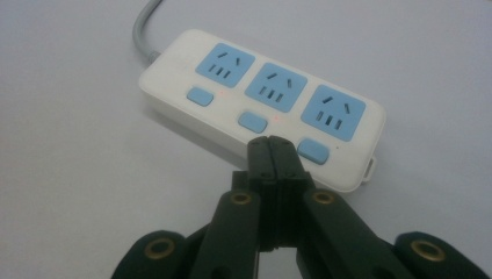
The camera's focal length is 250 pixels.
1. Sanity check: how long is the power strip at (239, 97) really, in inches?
6.4 in
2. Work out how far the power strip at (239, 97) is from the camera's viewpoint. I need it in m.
0.171 m
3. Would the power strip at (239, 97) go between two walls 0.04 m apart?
no
